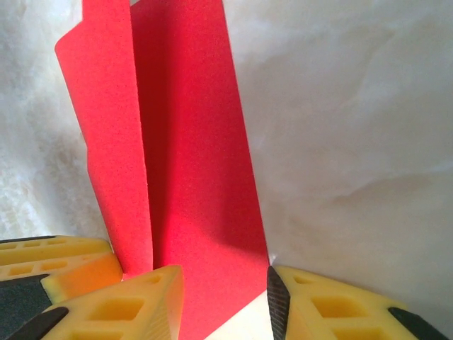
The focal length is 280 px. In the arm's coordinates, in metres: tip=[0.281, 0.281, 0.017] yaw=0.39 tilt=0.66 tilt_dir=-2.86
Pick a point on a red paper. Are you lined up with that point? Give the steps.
Red paper: at (207, 223)
Going straight down, the gripper lands at: (241, 265)
Error right in the picture ≈ -0.016 m
Error up in the picture ≈ 0.012 m
Picture right, in the arm's axes = (cos(yaw), sin(yaw)) = (cos(0.39), sin(0.39)) = (0.925, 0.380)
Picture up, in the arm's axes = (-sin(yaw), cos(yaw)) = (-0.380, 0.925)
Move = error right * picture right + error up * picture up = -0.016 * (0.925, 0.380) + 0.012 * (-0.380, 0.925) = (-0.019, 0.005) m
New position = tip + move = (0.281, 0.281) + (-0.019, 0.005) = (0.262, 0.286) m
Length of the move = sqrt((-0.019)^2 + 0.005^2) = 0.01965 m
Lined up (within 0.02 m)? 0.01965 < 0.02, so yes
